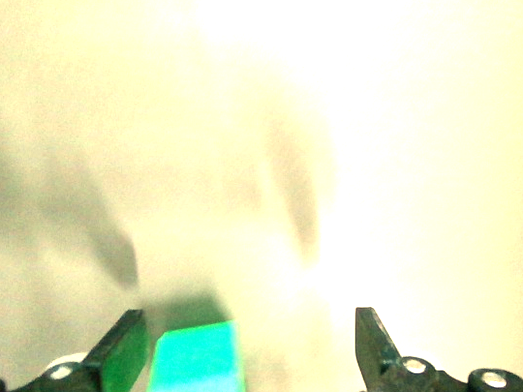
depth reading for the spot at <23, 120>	6.1 inches
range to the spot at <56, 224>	6.6 inches
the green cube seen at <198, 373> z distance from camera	5.8 inches
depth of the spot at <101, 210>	6.6 inches
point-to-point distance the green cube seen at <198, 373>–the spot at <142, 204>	2.9 inches
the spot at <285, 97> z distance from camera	6.4 inches
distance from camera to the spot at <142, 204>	6.6 inches
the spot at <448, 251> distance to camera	7.4 inches
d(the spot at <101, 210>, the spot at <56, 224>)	0.8 inches
